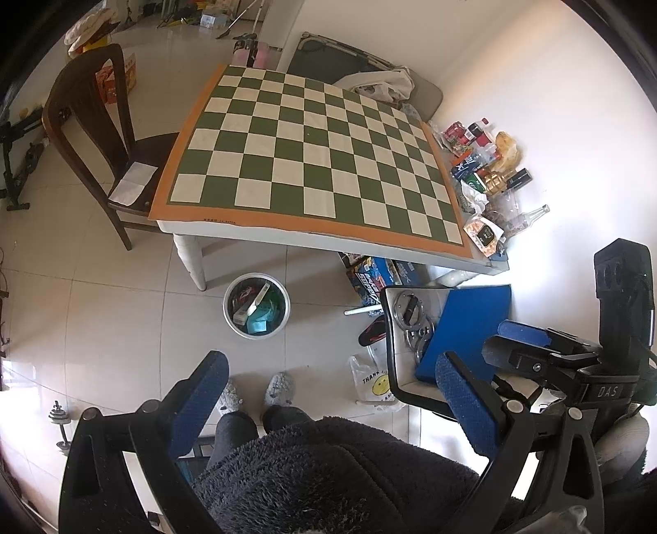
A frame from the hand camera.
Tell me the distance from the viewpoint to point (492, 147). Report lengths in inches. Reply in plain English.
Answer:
I'd estimate 26.3 inches.
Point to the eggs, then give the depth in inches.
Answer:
No eggs in view, so I can't say.
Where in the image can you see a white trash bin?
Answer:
(256, 306)
